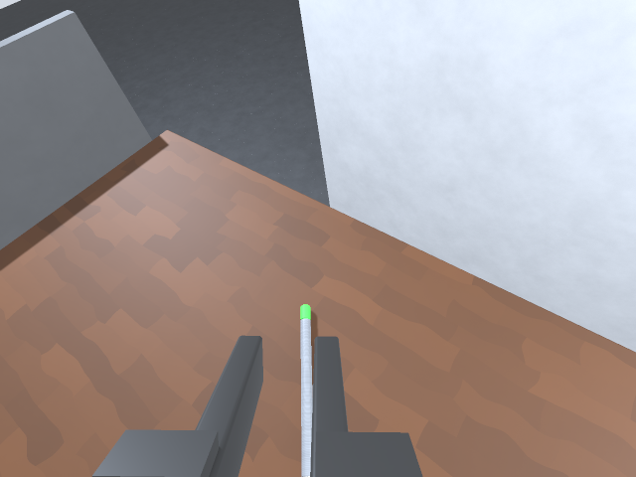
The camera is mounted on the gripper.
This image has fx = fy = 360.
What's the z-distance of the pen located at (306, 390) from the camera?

0.280 meters

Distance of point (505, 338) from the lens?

0.293 meters

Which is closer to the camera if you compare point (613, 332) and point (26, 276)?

point (26, 276)

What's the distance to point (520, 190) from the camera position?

0.643 meters

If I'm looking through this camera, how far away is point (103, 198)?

0.461 meters

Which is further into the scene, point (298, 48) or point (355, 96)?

point (298, 48)

